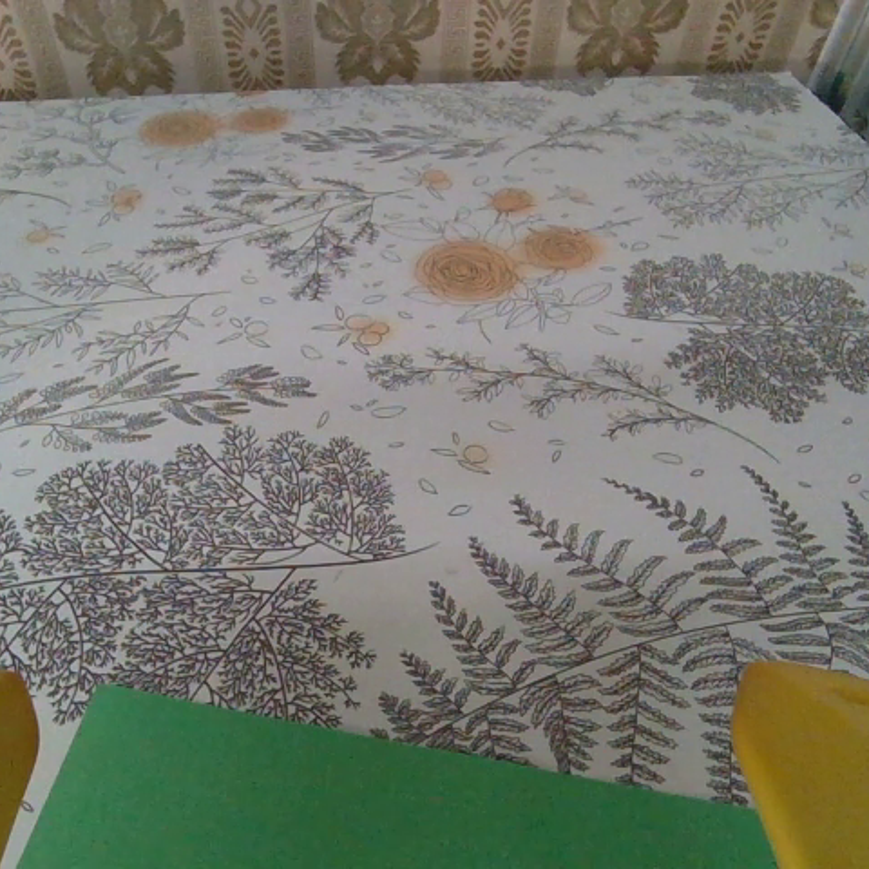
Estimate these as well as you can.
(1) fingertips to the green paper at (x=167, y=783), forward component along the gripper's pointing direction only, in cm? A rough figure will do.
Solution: 4
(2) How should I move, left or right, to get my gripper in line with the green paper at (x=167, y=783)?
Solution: left
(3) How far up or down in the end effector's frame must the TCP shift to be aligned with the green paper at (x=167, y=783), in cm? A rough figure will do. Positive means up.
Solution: -7
